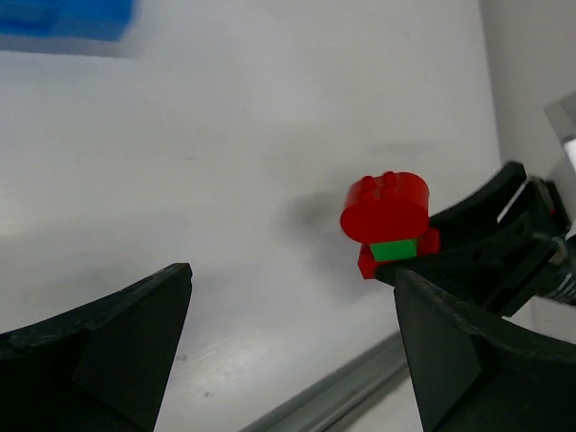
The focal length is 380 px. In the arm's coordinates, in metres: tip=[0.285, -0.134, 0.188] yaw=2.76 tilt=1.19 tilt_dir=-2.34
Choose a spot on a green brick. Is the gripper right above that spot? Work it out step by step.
Green brick: at (399, 248)
Going straight down, the gripper lands at: (137, 280)
Offset right in the image ≈ 0.138 m
Offset up in the image ≈ 0.024 m
Image right, in the arm's axes = (cos(yaw), sin(yaw)) = (cos(2.76), sin(2.76)) = (-0.928, 0.372)
Image up, in the arm's axes = (-sin(yaw), cos(yaw)) = (-0.372, -0.928)
Move = offset right · image right + offset up · image up = 0.138 · (-0.928, 0.372) + 0.024 · (-0.372, -0.928) = (-0.137, 0.029) m
Target = tip + move = (0.285, -0.134) + (-0.137, 0.029) = (0.148, -0.105) m
Length of the move = √((-0.137)² + 0.029²) = 0.140 m
Lined up (within 0.02 m)? 0.140 ≥ 0.02, so no
